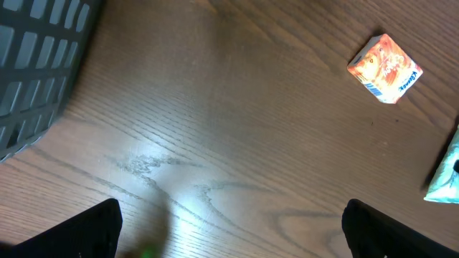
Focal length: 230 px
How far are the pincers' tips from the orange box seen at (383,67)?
Roughly 28.1 centimeters

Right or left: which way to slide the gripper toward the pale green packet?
Right

